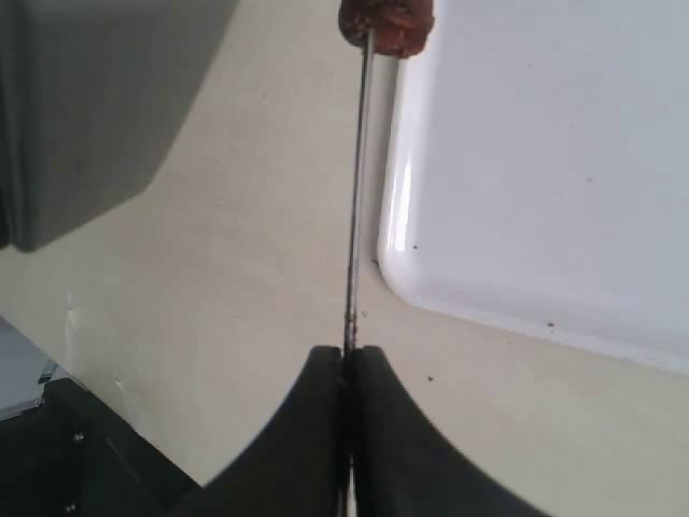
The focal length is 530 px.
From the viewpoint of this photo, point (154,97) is 44.2 cm away.
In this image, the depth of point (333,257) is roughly 33.5 cm.
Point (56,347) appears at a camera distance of 55.3 cm.
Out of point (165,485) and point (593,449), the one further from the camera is point (165,485).
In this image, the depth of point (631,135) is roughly 23.3 cm.
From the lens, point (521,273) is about 26.2 cm away.
